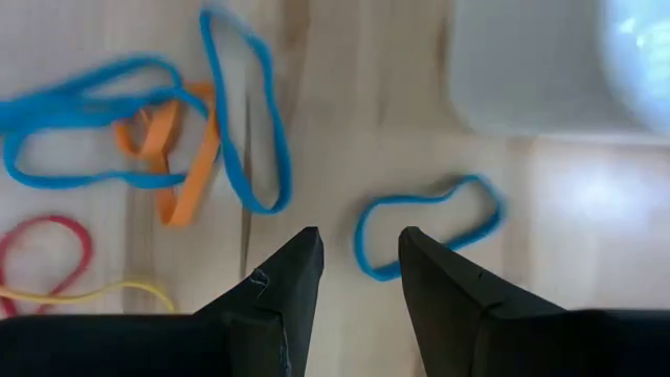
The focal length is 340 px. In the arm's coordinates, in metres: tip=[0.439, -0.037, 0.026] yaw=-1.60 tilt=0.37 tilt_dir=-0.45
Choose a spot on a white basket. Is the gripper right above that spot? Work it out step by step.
White basket: pixel (556, 63)
Spot straight below the gripper: (345, 228)
Offset right in the picture ≈ 0.043 m
Offset up in the picture ≈ 0.050 m
Picture right, in the arm's axes = (cos(yaw), sin(yaw)) = (cos(-1.60), sin(-1.60)) = (-0.029, -1.000)
Picture up, in the arm's axes = (-sin(yaw), cos(yaw)) = (1.000, -0.029)
Move = offset right · picture right + offset up · picture up = 0.043 · (-0.029, -1.000) + 0.050 · (1.000, -0.029) = (0.049, -0.044) m
Goal = tip + move = (0.439, -0.037) + (0.049, -0.044) = (0.488, -0.081) m
Distance to move = √(0.049² + (-0.044)²) = 0.066 m
Lined up (within 0.02 m)? 0.066 ≥ 0.02, so no
